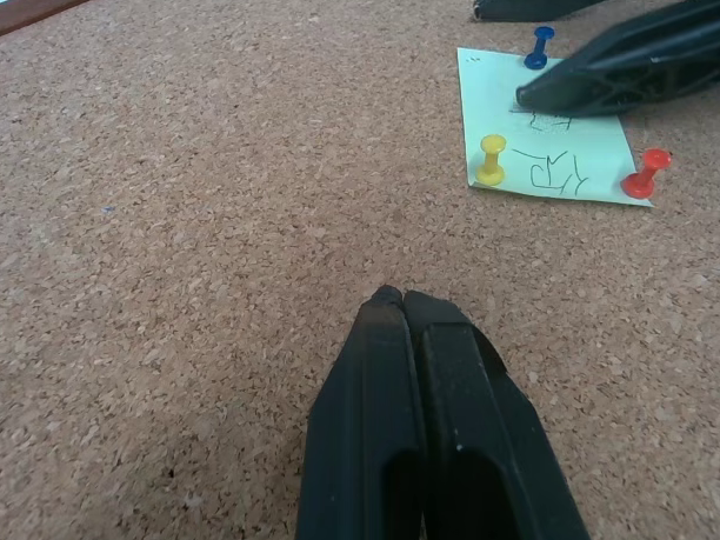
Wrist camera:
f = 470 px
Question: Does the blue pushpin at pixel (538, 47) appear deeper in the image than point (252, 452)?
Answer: Yes

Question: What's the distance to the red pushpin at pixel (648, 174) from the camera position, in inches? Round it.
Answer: Roughly 5 in from the viewpoint.

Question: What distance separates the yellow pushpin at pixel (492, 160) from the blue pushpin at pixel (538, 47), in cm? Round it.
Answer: I get 6 cm.

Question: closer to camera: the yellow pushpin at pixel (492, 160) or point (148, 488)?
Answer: Should be point (148, 488).

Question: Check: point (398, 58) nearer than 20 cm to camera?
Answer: Yes

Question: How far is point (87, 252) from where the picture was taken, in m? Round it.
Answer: I'd say 0.11 m.

